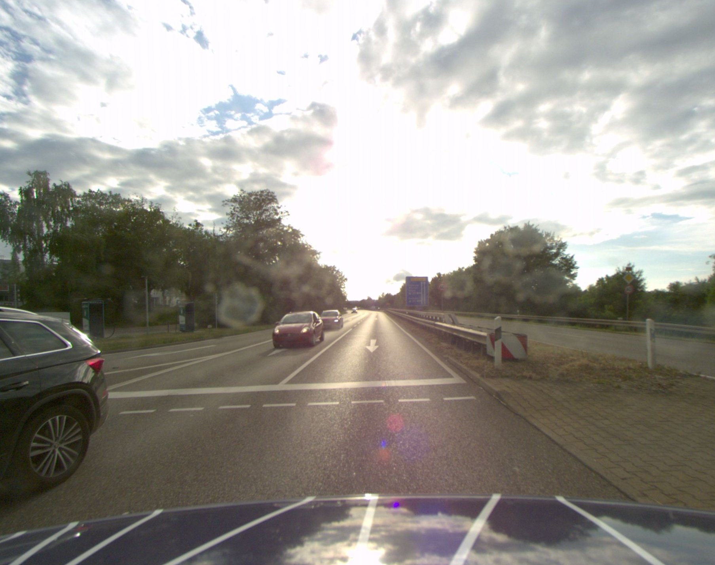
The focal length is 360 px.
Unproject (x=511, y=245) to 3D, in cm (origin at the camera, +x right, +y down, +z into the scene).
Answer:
(2012, -467, 4621)

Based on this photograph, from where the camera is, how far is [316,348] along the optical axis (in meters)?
14.8

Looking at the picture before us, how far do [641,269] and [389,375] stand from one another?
46070mm

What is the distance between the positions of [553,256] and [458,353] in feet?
114

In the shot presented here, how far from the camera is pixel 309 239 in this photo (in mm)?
57634

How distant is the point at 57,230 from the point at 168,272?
13.4 m

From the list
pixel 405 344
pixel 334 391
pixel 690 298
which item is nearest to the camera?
pixel 334 391

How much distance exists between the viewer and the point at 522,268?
135 ft

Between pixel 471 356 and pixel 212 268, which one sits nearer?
pixel 471 356

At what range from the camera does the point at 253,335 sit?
80.1 ft

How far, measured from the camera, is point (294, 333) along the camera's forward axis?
1425cm

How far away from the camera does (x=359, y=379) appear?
26.4 ft

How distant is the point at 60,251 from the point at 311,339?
31.2 meters

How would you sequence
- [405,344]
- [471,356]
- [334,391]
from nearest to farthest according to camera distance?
[334,391], [471,356], [405,344]

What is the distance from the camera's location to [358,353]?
12.5 metres

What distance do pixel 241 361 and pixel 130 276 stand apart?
35287 mm

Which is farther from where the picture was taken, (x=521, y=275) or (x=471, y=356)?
(x=521, y=275)

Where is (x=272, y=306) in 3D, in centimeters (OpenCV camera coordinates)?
(-961, 288, 4161)

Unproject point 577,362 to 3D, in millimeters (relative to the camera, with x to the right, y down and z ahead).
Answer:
(5497, 1973, 8519)

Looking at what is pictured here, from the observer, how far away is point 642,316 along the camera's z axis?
1427 inches

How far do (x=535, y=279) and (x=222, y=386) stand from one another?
43158 mm

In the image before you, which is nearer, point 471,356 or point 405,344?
point 471,356

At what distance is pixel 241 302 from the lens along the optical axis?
38.9m
